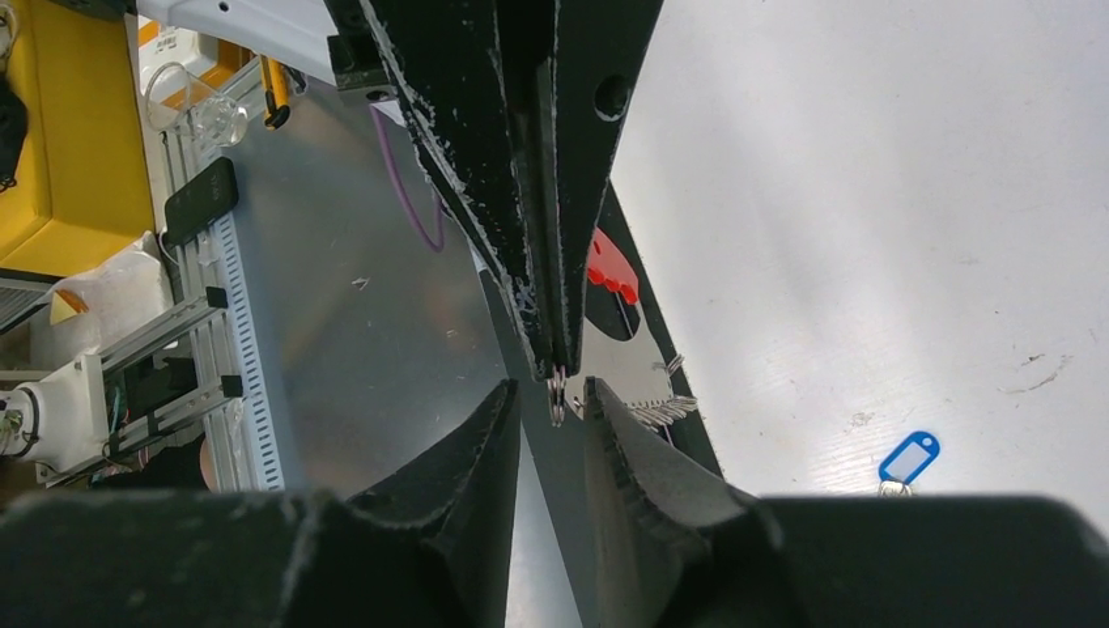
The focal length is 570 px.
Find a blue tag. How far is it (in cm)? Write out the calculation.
Location: (914, 454)
Opposite edges: (889, 479), (933, 435)
Size in pixels = √((933 − 889)² + (479 − 435)²) = 62 px
Actual size ≈ 4.4 cm
Depth = focal length × actual size / size in pixels = 570 × 4.4 / 62 = 40.5 cm
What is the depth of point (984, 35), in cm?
42.0
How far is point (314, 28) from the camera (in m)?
0.388
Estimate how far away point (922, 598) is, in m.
0.029
